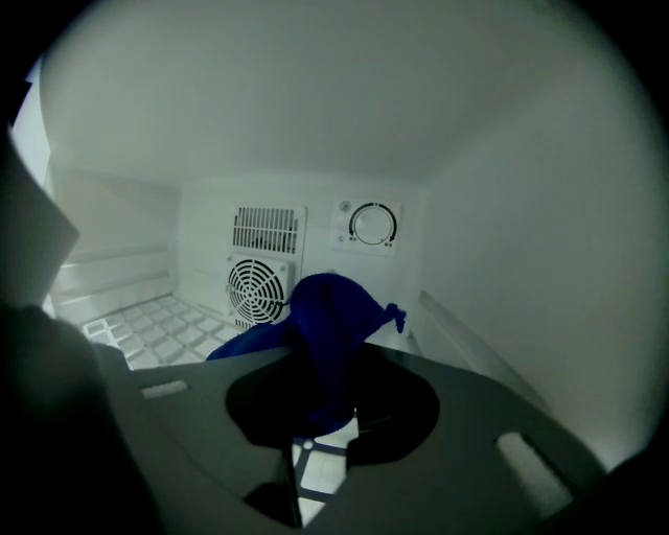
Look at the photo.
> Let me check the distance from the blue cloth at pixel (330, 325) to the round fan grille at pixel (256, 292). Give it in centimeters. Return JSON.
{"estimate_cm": 11.9}
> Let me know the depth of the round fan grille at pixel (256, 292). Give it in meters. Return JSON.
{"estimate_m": 0.167}
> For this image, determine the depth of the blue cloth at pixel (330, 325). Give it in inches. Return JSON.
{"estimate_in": 3.4}
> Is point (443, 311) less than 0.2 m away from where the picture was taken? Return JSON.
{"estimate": true}
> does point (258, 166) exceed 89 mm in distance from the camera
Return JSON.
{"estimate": true}
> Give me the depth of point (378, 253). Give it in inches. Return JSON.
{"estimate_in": 6.0}
